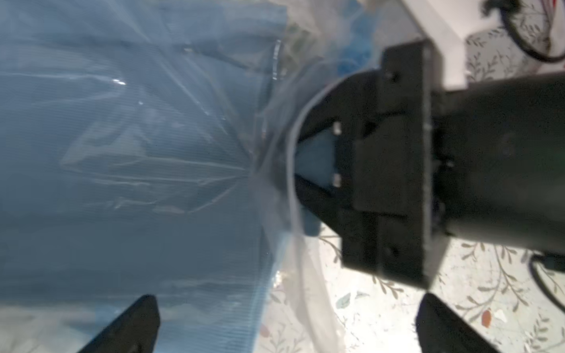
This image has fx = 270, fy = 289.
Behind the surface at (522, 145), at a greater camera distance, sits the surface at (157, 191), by 11.6 cm.
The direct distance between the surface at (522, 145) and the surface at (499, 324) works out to 18.7 cm.
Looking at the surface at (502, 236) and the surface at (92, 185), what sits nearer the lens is the surface at (502, 236).
